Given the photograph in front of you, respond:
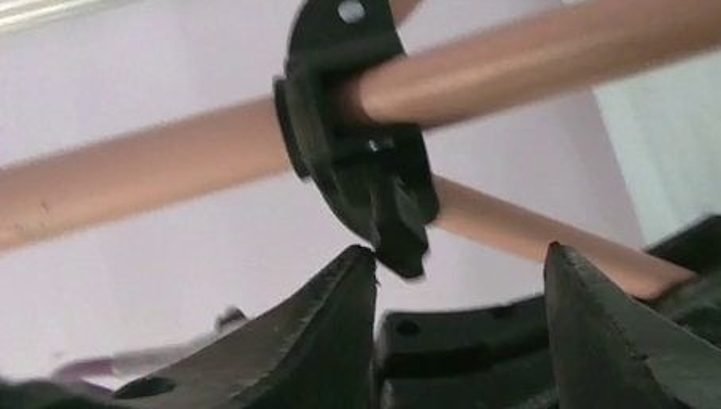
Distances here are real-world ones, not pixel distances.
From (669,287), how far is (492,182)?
625 millimetres

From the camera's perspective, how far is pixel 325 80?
0.138 metres

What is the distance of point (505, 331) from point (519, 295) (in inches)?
23.22

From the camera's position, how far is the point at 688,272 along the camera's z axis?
0.193 metres

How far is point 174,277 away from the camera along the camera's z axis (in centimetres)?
82.2

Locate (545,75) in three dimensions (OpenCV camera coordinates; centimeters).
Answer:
(3.1, -2.2, 11.1)

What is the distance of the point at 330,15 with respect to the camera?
0.169 m

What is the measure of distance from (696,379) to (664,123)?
558 mm

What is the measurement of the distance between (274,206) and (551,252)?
2.282 ft

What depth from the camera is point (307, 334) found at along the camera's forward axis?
3.81 inches

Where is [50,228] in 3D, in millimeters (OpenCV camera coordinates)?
(-67, 5, 162)

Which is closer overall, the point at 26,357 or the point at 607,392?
the point at 607,392

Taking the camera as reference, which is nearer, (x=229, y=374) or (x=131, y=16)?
(x=229, y=374)

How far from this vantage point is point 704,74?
1.556 feet

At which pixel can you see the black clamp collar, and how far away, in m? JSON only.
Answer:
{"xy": [354, 134], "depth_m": 0.139}

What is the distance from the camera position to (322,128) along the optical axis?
0.447ft

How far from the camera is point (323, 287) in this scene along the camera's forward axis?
4.67 inches

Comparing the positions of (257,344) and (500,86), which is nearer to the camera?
(257,344)
